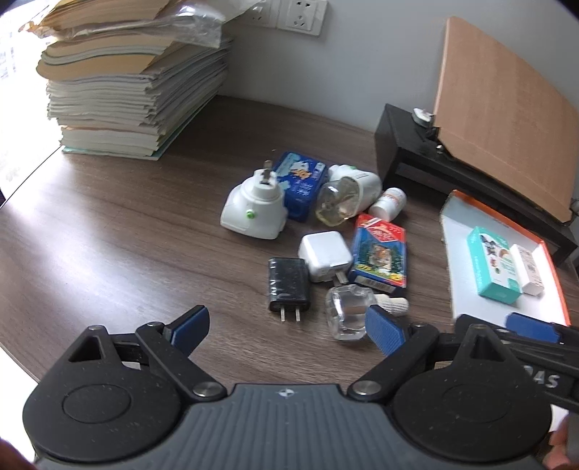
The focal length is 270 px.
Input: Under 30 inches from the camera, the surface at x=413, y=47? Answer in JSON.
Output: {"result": true}
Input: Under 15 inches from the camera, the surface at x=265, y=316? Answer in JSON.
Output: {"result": true}
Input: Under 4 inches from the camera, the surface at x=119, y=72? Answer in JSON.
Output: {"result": false}
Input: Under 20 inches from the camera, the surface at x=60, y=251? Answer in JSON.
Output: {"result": true}
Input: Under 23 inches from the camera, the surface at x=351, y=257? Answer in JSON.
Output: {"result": true}
